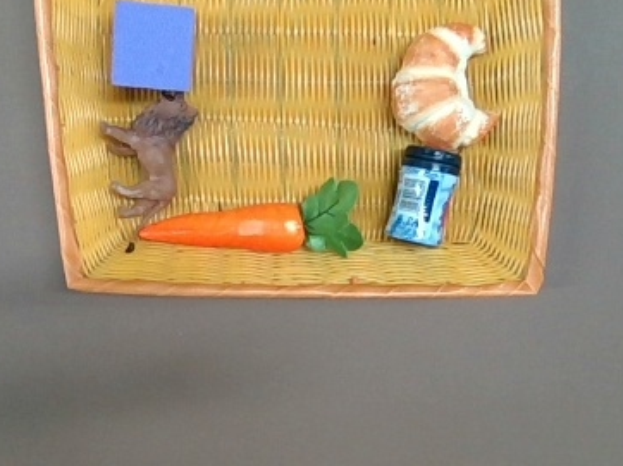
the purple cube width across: 5.9 cm.
